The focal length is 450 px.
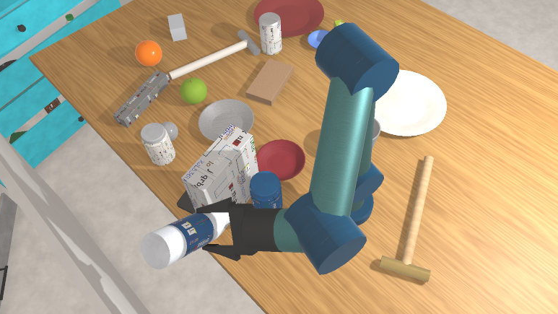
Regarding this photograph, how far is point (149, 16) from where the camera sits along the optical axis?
1585 millimetres

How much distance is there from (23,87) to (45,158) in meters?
0.448

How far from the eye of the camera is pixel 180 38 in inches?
59.15

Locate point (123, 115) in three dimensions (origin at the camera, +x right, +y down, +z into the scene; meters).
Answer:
(-0.445, -0.117, 1.282)

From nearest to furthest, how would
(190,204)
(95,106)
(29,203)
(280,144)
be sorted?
(29,203) < (190,204) < (280,144) < (95,106)

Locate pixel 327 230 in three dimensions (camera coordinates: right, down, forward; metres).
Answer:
(0.070, 0.106, 0.640)

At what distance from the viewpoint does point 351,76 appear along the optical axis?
0.653 m

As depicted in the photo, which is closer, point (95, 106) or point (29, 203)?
point (29, 203)

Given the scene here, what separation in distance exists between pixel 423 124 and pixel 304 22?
0.560 m

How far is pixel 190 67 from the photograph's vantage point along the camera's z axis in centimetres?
140.0

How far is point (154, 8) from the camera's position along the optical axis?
161.2 cm

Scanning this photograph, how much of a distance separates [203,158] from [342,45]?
42.7 centimetres

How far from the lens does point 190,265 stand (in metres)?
1.783

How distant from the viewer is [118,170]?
6.764ft

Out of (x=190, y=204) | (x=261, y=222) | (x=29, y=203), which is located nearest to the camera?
(x=261, y=222)

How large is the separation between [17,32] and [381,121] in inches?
55.94

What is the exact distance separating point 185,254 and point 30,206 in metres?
0.373

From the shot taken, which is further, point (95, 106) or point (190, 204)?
point (95, 106)

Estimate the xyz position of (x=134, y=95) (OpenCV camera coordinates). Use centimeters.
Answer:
(-42.6, -18.1, 132.5)

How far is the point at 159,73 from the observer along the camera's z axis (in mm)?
1371

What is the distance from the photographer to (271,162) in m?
1.205

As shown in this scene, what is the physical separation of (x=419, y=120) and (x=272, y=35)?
0.509m
